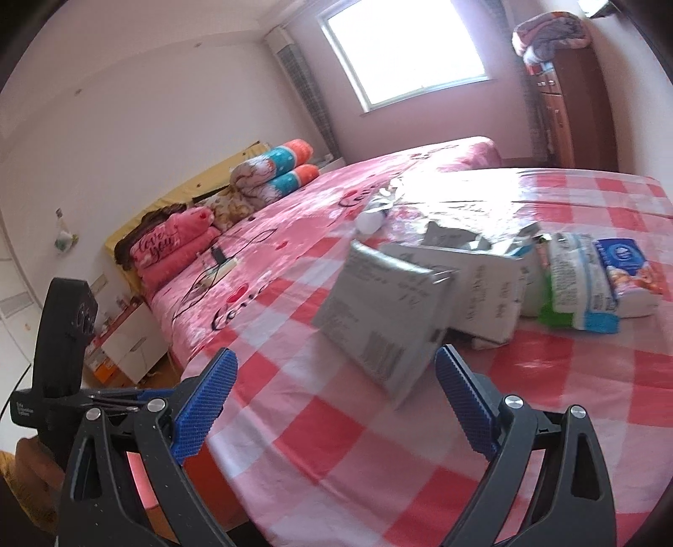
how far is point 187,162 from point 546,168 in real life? 249.9 centimeters.
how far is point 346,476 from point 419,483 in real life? 4.7 centimeters.
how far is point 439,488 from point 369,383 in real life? 9.8 centimeters.
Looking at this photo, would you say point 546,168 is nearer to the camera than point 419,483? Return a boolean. False
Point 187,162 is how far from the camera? 189.1 centimeters.
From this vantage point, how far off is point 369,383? 18.4 centimeters.
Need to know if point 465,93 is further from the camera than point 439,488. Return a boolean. True
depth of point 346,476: 12.8 centimeters.
